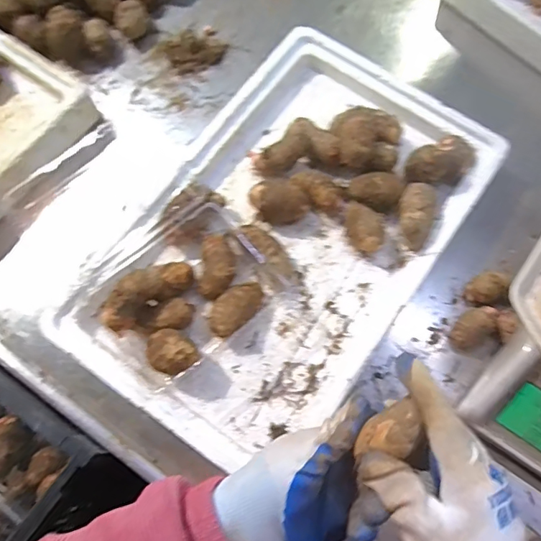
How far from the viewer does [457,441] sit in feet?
0.941

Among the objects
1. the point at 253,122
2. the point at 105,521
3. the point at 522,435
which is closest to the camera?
the point at 105,521

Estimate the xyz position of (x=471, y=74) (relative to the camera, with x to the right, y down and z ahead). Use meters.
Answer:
(0.273, -0.263, 0.650)

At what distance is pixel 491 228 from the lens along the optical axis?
57.2cm

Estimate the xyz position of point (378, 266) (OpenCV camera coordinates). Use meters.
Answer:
(0.122, -0.004, 0.538)

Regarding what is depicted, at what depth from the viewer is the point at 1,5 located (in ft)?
2.311

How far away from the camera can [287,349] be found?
1.701ft

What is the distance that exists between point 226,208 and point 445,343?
28.9cm

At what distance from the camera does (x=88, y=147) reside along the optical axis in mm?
597

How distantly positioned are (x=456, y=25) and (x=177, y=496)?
2.190ft

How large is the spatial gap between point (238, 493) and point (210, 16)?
0.633 metres

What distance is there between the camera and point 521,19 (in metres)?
0.617

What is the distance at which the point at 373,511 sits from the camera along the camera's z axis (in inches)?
11.59

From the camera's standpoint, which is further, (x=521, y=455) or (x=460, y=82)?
(x=460, y=82)

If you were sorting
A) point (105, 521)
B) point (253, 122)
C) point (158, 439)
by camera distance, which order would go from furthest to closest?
point (253, 122), point (158, 439), point (105, 521)

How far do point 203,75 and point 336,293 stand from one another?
35.3 centimetres

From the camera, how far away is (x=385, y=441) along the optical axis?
0.998 ft

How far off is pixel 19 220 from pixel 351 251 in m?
0.393

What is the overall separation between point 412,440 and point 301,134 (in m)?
0.368

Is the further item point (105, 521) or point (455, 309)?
point (455, 309)

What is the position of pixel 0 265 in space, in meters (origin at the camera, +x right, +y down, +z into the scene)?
(-0.314, -0.004, 0.618)

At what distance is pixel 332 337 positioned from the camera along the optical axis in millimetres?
517
